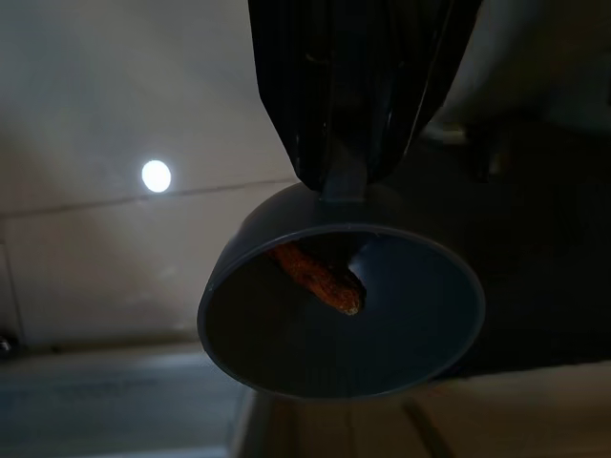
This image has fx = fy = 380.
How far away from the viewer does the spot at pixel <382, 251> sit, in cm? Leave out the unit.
15
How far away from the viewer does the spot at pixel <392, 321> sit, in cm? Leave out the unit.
15
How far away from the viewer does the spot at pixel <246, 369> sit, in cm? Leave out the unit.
13
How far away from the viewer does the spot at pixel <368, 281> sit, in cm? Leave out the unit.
16
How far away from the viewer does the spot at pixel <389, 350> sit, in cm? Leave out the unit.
15
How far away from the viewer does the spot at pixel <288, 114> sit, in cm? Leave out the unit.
7
